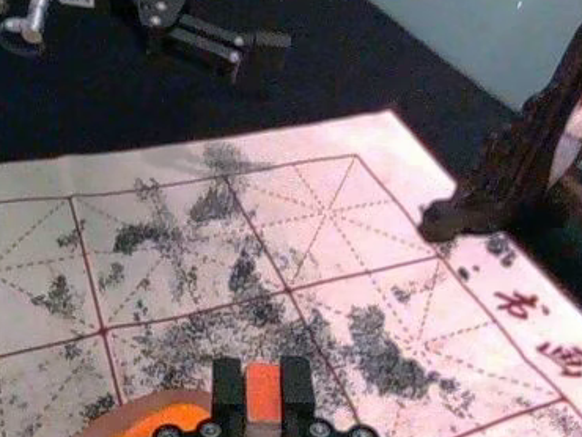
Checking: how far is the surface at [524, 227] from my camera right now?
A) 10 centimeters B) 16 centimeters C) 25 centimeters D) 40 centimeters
D
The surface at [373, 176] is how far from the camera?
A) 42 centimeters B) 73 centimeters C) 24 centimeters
A
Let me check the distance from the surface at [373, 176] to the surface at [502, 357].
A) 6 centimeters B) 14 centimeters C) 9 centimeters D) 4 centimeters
B
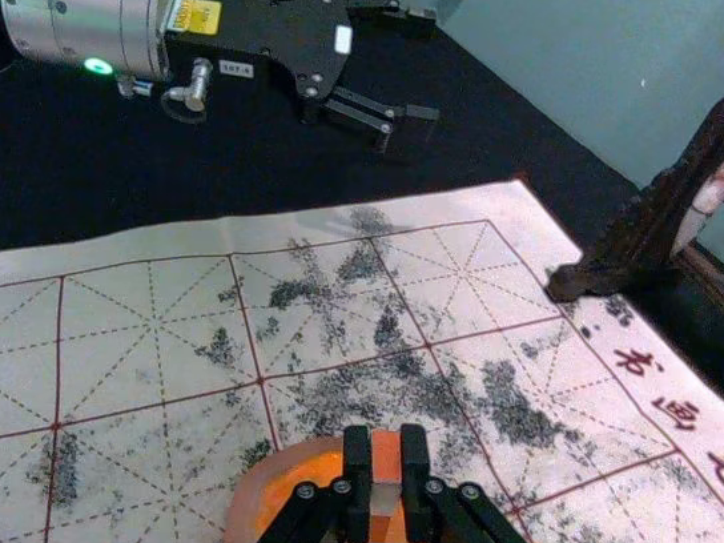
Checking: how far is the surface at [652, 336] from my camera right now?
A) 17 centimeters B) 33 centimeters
B
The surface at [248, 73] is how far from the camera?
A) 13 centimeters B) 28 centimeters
B
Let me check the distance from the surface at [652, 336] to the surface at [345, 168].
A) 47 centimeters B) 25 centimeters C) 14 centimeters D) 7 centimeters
B
